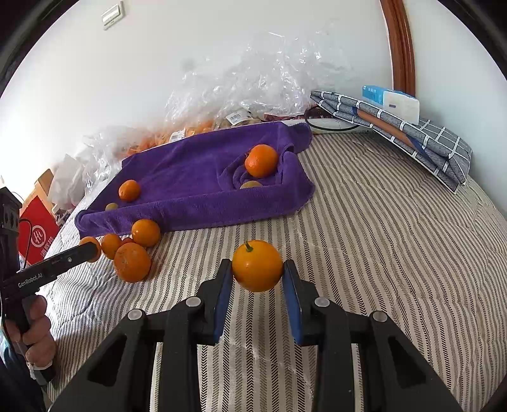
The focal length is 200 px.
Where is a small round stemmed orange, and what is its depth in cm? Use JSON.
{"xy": [257, 266], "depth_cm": 10.4}
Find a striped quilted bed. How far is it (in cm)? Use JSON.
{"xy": [396, 241], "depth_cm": 14.5}
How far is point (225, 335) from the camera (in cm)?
11.8
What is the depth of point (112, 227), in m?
0.219
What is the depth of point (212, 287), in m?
0.086
